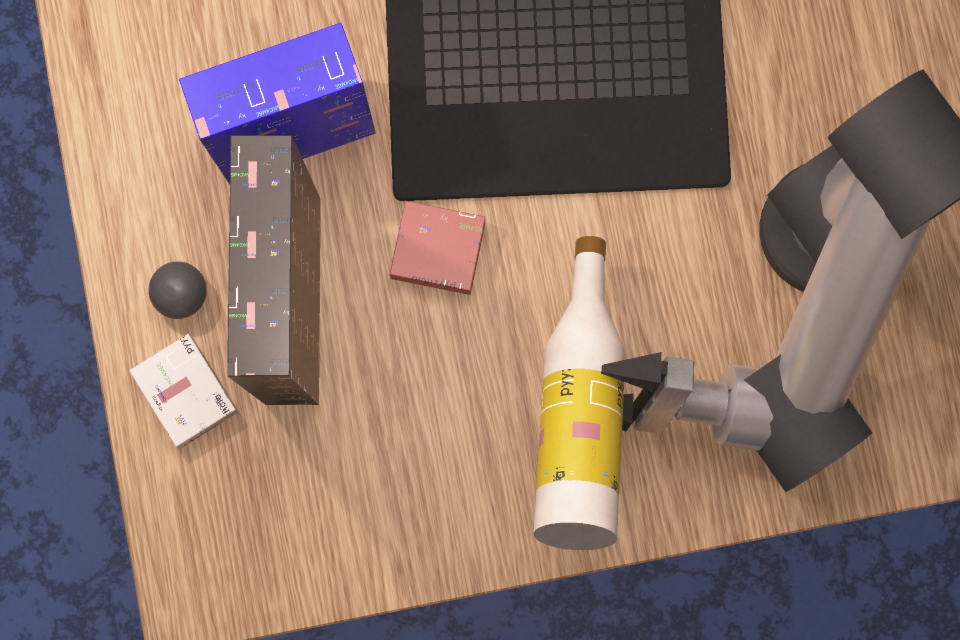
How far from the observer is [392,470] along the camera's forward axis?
189.8cm

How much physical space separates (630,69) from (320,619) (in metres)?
0.627

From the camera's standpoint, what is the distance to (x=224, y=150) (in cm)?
180.0

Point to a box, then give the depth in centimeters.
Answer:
(183, 391), 188.2 centimeters

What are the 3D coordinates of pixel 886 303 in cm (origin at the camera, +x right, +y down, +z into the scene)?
(36.6, -1.5, 173.4)

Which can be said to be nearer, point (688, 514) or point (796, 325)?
point (796, 325)

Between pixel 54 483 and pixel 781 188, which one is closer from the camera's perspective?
pixel 781 188

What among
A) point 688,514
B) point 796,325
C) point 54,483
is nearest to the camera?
point 796,325

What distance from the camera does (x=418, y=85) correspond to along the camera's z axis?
1936 mm

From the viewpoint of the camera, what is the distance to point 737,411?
179.4 centimetres

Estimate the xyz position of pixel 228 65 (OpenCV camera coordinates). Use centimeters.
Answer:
(-22.7, -23.0, 174.3)

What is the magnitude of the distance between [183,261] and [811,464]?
648 millimetres

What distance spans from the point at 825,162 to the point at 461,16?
16.08 inches

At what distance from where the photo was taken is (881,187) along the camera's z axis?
1655 millimetres

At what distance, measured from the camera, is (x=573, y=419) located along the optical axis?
175.8cm

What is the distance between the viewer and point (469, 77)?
76.23 inches

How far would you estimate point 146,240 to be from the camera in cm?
192.9

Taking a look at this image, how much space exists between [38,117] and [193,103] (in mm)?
1032
